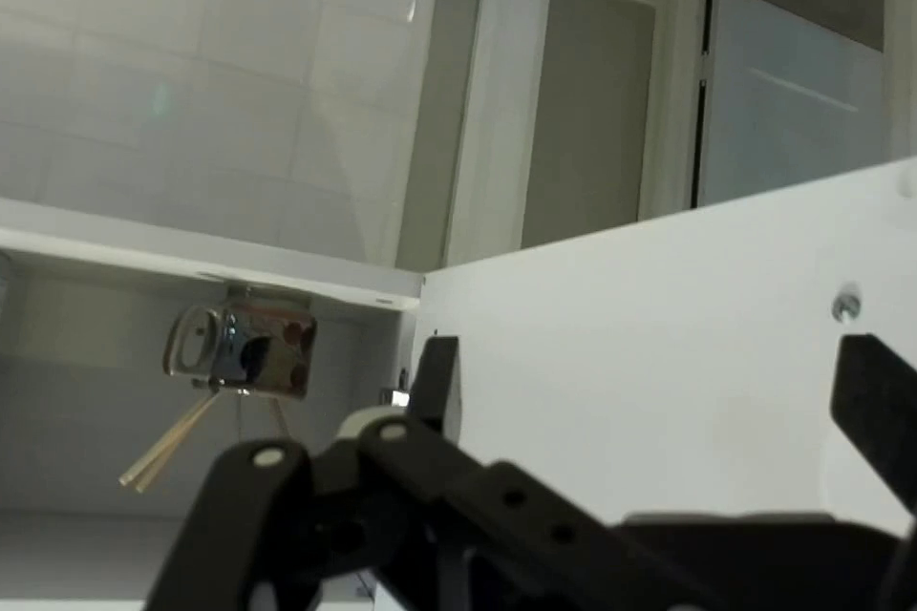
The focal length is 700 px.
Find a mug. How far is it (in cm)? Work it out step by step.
Location: (240, 342)
Edges: (172, 328), (310, 350)
Apparent size = sqrt((310 - 172)^2 + (350 - 328)^2) = 140 px
Actual size: about 9.7 cm
Depth = focal length * actual size / apparent size = 700 * 9.7 / 140 = 48.5 cm
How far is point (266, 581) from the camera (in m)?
0.085
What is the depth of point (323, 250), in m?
0.789
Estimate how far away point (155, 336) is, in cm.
68.5
